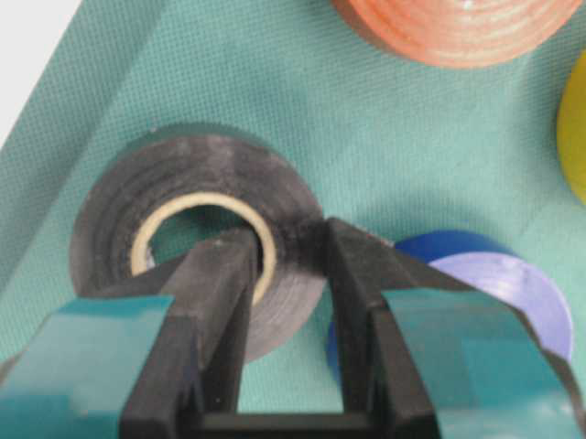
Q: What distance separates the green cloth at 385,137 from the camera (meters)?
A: Looks like 0.170 m.
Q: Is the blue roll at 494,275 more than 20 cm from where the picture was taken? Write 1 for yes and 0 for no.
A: 0
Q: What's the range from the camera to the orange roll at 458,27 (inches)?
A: I'd say 5.7 in.
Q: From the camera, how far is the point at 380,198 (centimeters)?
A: Maybe 17.6 cm.
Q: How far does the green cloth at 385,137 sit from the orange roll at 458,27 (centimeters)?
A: Just about 3.8 cm.
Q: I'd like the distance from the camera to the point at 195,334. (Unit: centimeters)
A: 7.1 cm from the camera.
